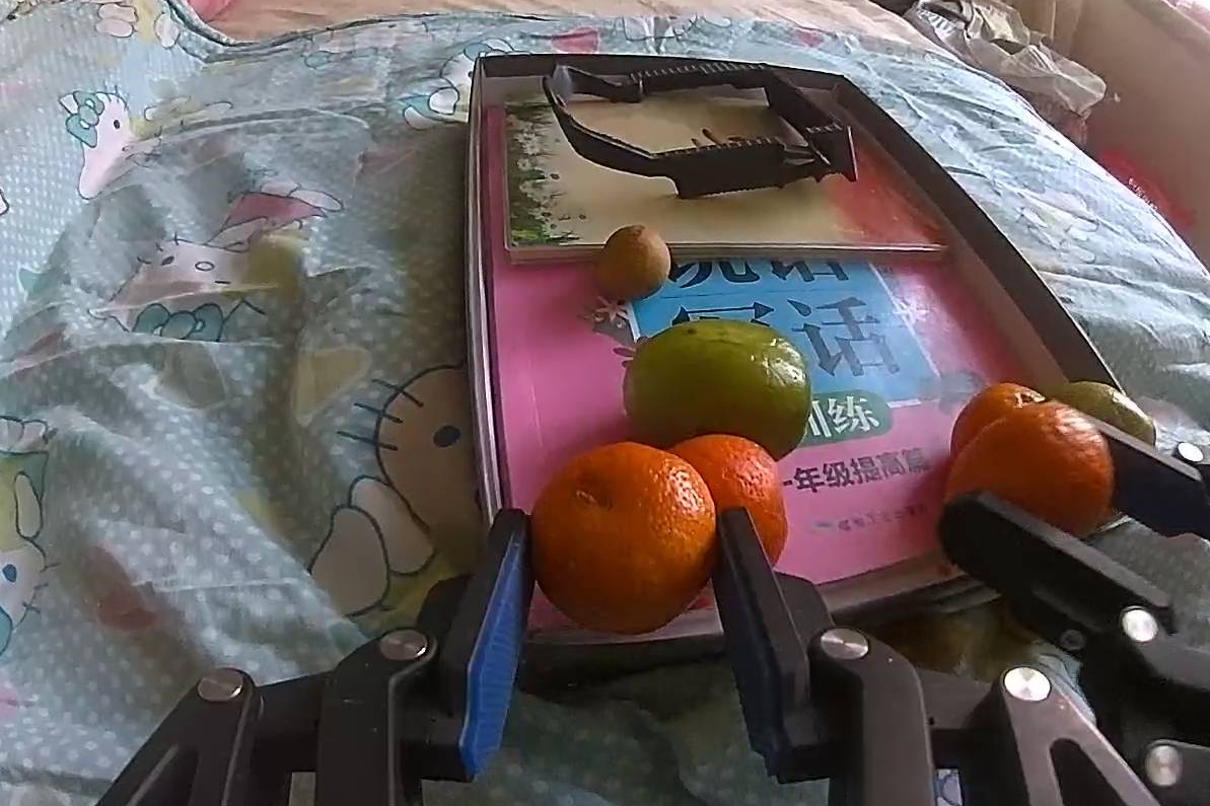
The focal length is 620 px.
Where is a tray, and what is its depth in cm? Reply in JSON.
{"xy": [1019, 265], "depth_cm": 23.5}
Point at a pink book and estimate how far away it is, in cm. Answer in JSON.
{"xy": [553, 386], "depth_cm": 19.7}
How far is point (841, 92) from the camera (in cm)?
35.1
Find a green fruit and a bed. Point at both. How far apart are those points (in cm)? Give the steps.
Green fruit: pixel (717, 386), depth ~ 16.3 cm
Bed: pixel (127, 315), depth ~ 18.7 cm
Offset across the image ~ 22.3 cm
Depth offset = 18.7 - 16.3 = 2.4 cm
Distance = sqrt(offset across the image**2 + depth offset**2) = sqrt(22.3**2 + 2.4**2) = 22.4 cm
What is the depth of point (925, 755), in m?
0.054
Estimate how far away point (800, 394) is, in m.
0.169
